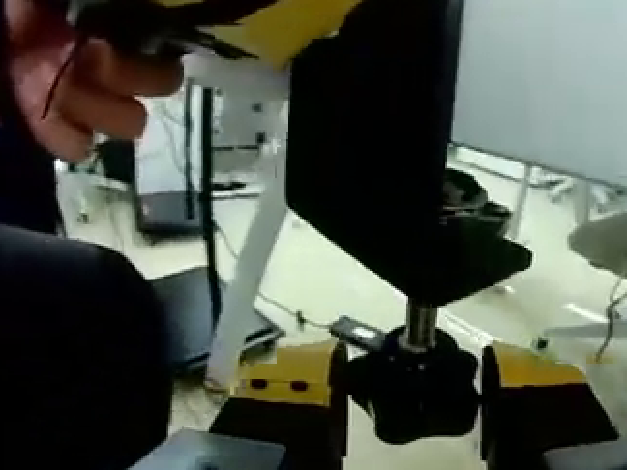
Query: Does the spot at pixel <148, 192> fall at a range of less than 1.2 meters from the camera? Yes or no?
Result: No
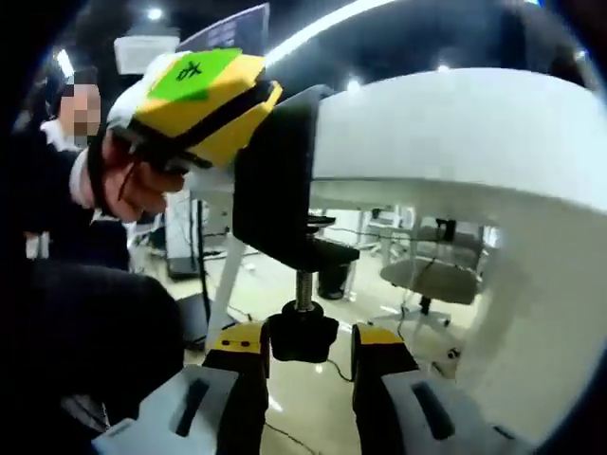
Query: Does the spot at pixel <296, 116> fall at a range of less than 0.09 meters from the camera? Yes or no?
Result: Yes
